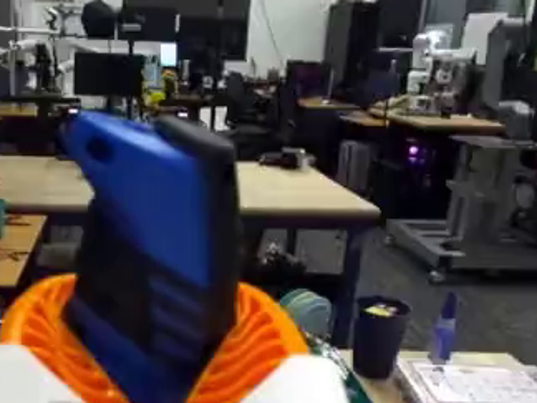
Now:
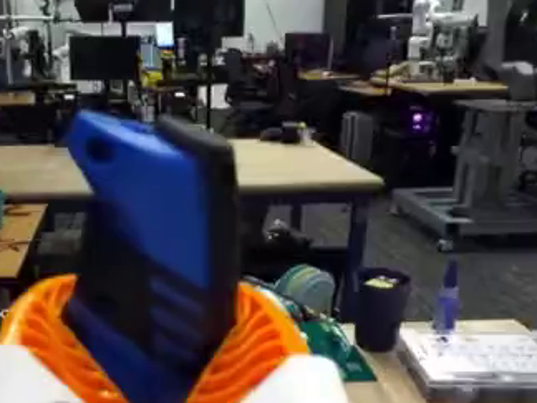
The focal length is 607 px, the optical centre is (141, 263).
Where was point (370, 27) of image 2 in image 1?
[370, 59]
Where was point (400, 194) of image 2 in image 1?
[394, 225]
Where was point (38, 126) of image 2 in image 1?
[41, 139]
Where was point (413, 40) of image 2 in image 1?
[412, 74]
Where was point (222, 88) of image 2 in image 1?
[223, 111]
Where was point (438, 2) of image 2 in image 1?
[438, 39]
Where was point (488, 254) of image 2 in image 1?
[478, 288]
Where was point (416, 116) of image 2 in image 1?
[412, 149]
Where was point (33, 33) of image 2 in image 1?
[41, 47]
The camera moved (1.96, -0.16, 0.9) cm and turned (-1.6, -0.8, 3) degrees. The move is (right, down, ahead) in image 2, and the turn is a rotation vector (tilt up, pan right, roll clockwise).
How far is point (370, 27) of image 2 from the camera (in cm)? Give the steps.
Match in image 1: (370, 59)
Lens distortion: small
With the camera's turn undone = (370, 59) rotated by (1.6, 0.8, -3) degrees = (370, 27)
Disparity in x = 370 - 370 = 0 px, too small to triangulate
Depth: about 546.5 cm
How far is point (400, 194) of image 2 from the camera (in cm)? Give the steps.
Match in image 1: (394, 225)
Lens distortion: small
With the camera's turn undone = (394, 225) rotated by (1.6, 0.8, -3) degrees = (402, 194)
Disparity in x = 402 - 400 = 2 px, too small to triangulate
Depth: about 393.8 cm
